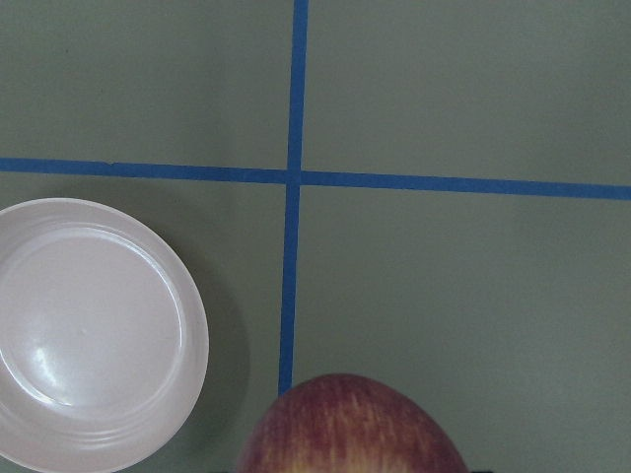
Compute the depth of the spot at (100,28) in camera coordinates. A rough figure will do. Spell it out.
Thirty-two centimetres
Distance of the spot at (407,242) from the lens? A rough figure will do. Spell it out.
Thirty-four centimetres
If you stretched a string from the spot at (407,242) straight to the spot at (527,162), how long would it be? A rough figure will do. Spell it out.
Ten centimetres
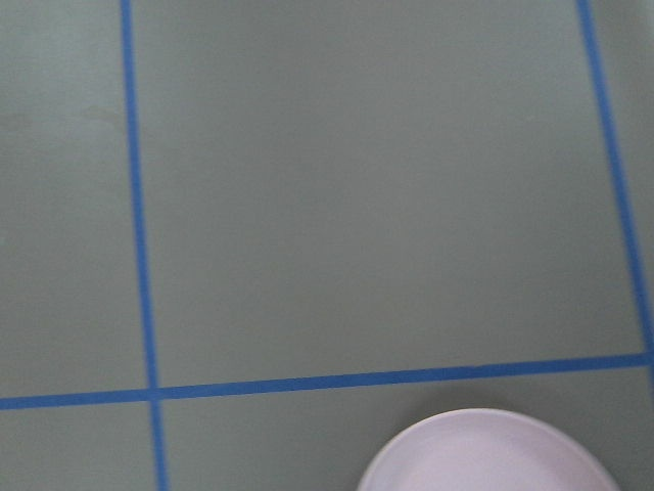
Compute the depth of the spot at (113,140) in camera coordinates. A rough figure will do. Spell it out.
Forty-three centimetres
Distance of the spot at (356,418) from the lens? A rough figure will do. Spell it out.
Thirty-eight centimetres
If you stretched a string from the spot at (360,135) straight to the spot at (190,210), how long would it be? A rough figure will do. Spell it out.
Sixteen centimetres
